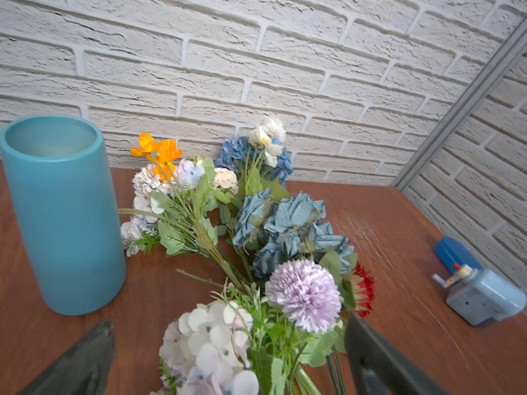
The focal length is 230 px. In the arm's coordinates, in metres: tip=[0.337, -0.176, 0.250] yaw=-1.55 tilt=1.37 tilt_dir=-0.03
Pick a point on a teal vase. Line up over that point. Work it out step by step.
Teal vase: at (52, 148)
Going straight down, the gripper lands: below the image
Error right in the image ≈ -0.161 m
Error up in the image ≈ 0.153 m
Image right, in the arm's axes = (cos(yaw), sin(yaw)) = (cos(-1.55), sin(-1.55)) = (0.021, -1.000)
Image up, in the arm's axes = (-sin(yaw), cos(yaw)) = (1.000, 0.021)
Move = error right × image right + error up × image up = -0.161 × (0.021, -1.000) + 0.153 × (1.000, 0.021) = (0.150, 0.164) m
Target = tip + move = (0.337, -0.176) + (0.150, 0.164) = (0.487, -0.012) m
Distance to move = √(0.150² + 0.164²) = 0.222 m
Lined up before the move (within 0.02 m)? 0.222 ≥ 0.02, so no
